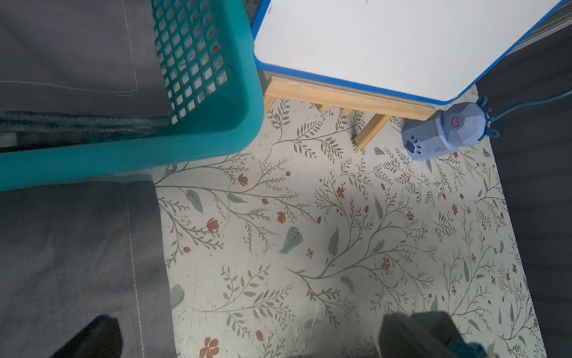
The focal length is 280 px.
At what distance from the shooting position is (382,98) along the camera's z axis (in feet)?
0.934

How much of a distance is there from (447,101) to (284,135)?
0.201m

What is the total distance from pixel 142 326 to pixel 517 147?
0.784m

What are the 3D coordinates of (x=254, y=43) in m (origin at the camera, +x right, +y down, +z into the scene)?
(-0.023, -0.090, 0.190)

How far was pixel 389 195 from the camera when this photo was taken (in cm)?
40.5

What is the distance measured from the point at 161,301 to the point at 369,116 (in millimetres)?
353

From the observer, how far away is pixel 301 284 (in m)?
0.288

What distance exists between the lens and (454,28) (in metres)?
0.266

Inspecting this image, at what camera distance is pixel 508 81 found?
2.233ft

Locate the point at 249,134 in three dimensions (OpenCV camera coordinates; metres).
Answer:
(-0.023, -0.025, 0.163)

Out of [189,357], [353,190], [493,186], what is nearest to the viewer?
[189,357]

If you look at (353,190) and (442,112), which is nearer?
(353,190)

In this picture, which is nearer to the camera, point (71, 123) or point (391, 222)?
point (71, 123)

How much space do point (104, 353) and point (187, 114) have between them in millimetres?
149

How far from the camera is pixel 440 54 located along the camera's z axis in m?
0.287

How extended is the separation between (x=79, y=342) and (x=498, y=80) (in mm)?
854

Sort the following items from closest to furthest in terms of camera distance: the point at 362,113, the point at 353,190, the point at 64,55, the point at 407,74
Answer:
the point at 64,55
the point at 407,74
the point at 353,190
the point at 362,113

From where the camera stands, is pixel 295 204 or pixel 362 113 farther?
pixel 362 113

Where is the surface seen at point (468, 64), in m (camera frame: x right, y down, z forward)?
(0.189, -0.114, 0.319)

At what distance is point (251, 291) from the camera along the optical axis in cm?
25.4

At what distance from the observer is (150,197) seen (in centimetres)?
18.3

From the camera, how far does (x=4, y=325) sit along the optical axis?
0.133 m

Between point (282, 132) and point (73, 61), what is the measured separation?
0.207m
